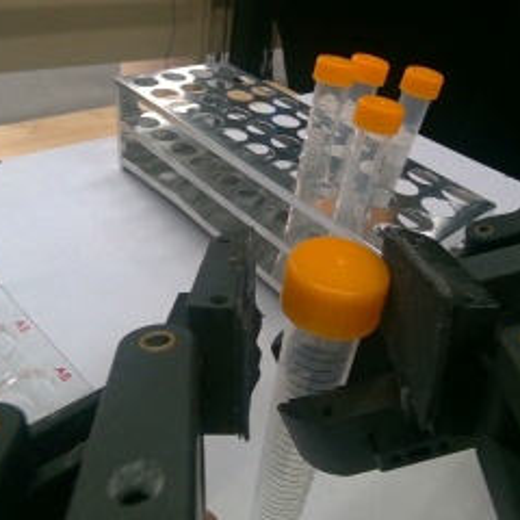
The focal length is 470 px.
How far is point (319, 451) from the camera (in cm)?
10.3
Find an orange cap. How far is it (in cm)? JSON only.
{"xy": [336, 276], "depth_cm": 8.7}
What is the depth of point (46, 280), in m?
0.266
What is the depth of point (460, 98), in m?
1.080
